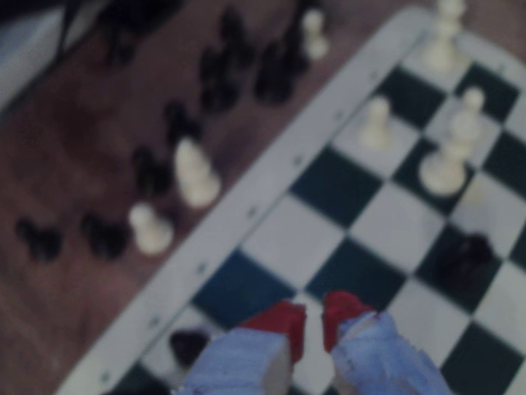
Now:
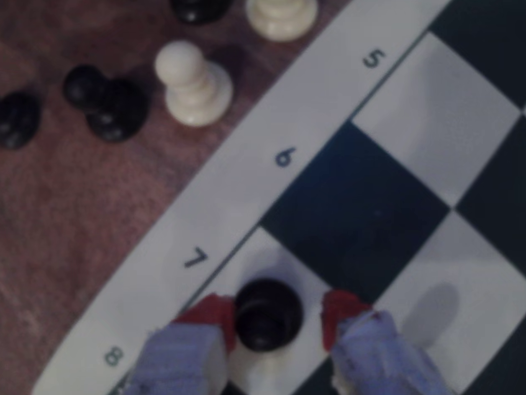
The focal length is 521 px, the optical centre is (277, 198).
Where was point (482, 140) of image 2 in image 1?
[317, 252]
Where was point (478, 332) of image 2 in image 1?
[321, 362]
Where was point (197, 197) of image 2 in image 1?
[153, 291]
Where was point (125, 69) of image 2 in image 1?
[112, 221]
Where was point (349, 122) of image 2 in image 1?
[237, 248]
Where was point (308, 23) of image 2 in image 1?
[214, 194]
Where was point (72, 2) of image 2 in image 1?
[79, 177]
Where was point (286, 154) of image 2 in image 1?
[202, 267]
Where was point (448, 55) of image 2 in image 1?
[297, 205]
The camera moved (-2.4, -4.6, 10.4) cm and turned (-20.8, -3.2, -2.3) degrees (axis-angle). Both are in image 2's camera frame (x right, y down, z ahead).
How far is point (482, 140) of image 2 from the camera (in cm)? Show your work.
Same point in image 1: (317, 252)
Lens distortion: too large to triangulate
Depth ≈ 13.5 cm
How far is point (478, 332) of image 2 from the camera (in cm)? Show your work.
Same point in image 1: (321, 362)
Lens distortion: too large to triangulate
Depth ≈ 12.9 cm
